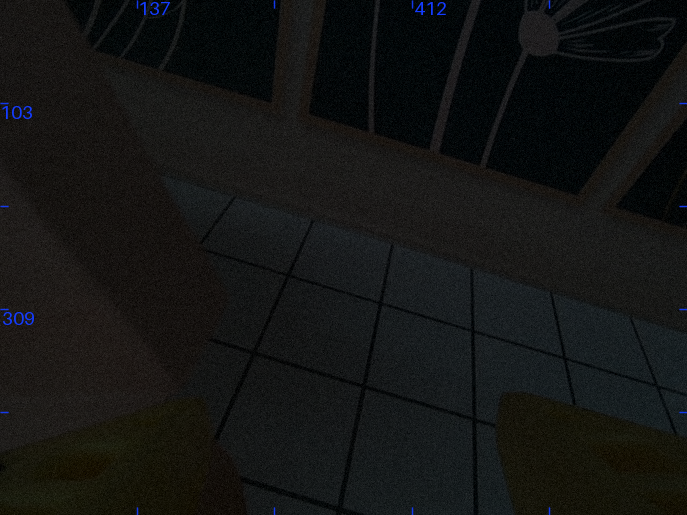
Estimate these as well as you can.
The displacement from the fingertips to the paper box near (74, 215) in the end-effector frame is 6.4 centimetres to the left, 3.9 centimetres up and 2.4 centimetres forward.
